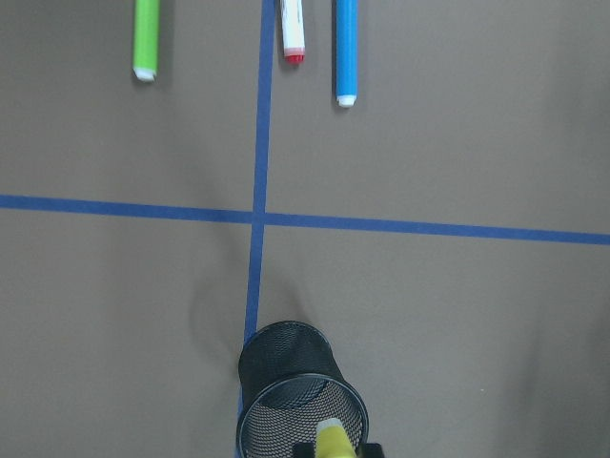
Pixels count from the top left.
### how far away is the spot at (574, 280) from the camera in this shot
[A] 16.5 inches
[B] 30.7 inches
[A] 16.5 inches

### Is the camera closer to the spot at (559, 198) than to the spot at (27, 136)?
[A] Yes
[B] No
[B] No

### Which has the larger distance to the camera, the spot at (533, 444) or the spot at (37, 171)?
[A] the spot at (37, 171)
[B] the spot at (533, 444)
[B] the spot at (533, 444)

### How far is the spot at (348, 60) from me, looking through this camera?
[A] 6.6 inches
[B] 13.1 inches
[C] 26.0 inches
[B] 13.1 inches

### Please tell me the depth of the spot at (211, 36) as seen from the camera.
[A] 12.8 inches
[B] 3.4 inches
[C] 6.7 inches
[A] 12.8 inches

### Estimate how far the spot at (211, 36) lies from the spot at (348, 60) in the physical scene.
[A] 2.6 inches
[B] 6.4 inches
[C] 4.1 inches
[C] 4.1 inches

